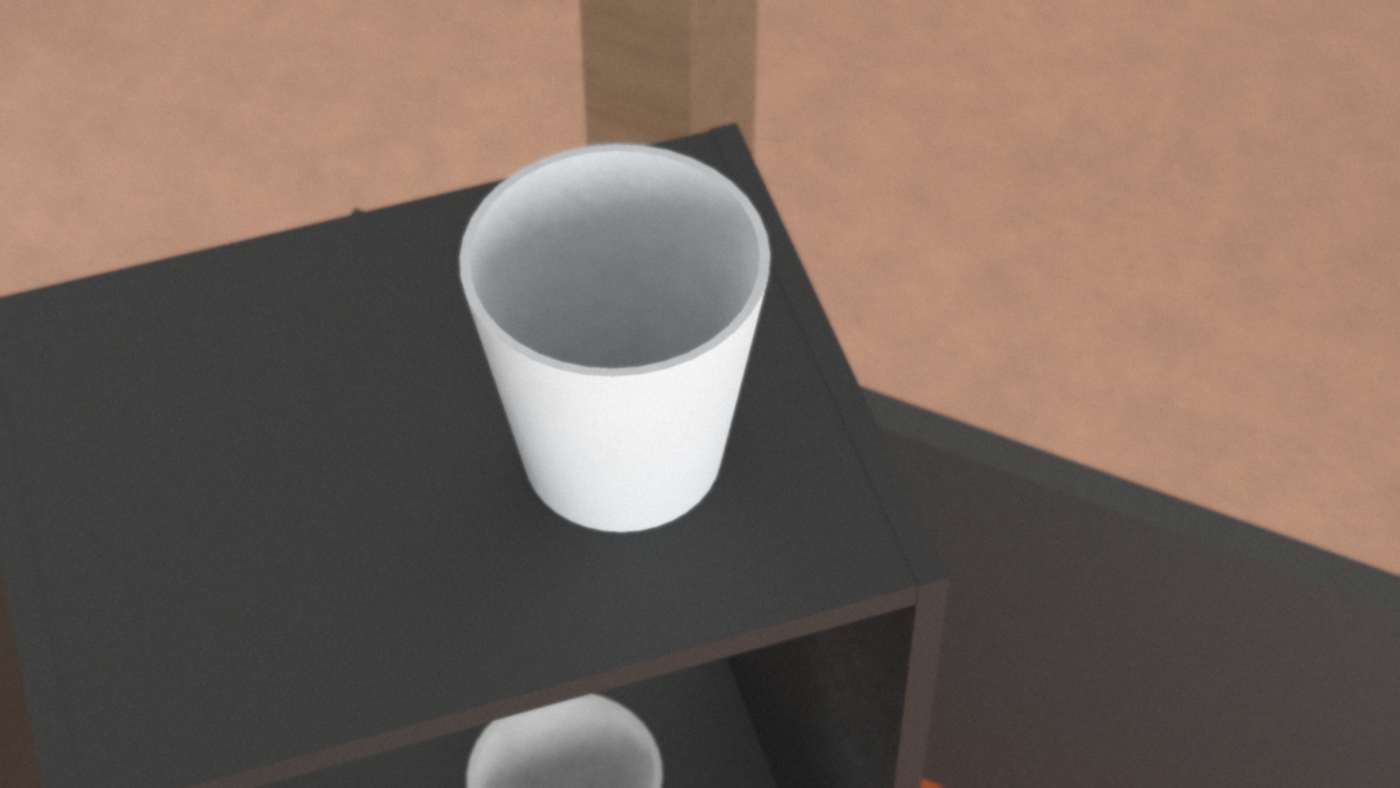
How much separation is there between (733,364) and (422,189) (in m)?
2.036

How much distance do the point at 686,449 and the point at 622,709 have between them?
283mm

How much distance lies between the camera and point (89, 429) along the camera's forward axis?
0.822 m

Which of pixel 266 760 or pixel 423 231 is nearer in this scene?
pixel 266 760

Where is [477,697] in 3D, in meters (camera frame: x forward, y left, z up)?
(0.759, 0.067, -0.091)

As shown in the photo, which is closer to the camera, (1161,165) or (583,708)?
(583,708)

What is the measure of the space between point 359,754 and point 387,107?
83.60 inches

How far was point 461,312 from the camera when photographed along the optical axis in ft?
2.800

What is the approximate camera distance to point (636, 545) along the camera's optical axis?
2.605 feet

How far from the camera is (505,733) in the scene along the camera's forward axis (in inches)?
40.36

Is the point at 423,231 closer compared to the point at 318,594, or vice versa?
the point at 318,594

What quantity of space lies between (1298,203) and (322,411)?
6.776ft

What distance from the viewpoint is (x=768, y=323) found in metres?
0.851

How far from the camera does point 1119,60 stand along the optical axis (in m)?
2.869

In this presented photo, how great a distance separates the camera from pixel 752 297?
0.733 meters

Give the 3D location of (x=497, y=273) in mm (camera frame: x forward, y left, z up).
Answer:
(770, 62, 37)

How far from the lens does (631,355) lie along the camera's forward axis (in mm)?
826
